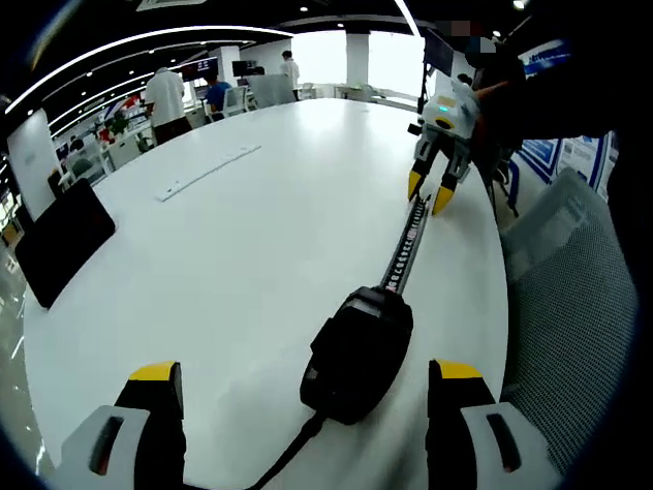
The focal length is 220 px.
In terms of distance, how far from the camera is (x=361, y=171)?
433 millimetres

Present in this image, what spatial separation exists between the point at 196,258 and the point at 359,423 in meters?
0.252

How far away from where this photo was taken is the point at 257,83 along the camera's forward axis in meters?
1.516

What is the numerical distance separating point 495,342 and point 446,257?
12.9 centimetres

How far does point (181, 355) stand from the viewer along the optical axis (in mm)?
153

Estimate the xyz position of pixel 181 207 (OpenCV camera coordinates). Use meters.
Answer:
(-0.257, -0.071, 0.327)

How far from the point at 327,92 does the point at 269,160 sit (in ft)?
19.523

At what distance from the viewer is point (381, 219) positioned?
0.310 m

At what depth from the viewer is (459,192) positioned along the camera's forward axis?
1.339ft

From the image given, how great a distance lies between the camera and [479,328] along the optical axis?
18.7 centimetres

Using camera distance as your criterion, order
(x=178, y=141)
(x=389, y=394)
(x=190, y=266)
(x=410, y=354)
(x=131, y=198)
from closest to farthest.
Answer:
1. (x=389, y=394)
2. (x=410, y=354)
3. (x=190, y=266)
4. (x=131, y=198)
5. (x=178, y=141)

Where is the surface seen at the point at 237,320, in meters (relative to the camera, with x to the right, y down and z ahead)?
(-0.085, 0.072, 0.187)

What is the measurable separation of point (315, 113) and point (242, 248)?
3.275 feet

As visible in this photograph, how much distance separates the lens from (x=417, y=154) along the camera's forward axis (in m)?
0.316

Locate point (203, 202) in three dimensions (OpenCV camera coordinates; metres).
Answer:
(-0.215, -0.078, 0.337)

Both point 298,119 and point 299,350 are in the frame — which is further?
point 298,119

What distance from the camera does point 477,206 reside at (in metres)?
0.375

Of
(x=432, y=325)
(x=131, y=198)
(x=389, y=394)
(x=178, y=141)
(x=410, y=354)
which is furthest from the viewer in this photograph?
(x=178, y=141)

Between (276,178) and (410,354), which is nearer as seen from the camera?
(410,354)

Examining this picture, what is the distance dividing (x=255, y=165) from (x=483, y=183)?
0.591 m

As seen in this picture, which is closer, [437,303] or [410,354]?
[410,354]

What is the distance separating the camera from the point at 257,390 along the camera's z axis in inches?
5.61

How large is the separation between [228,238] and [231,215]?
0.173 ft
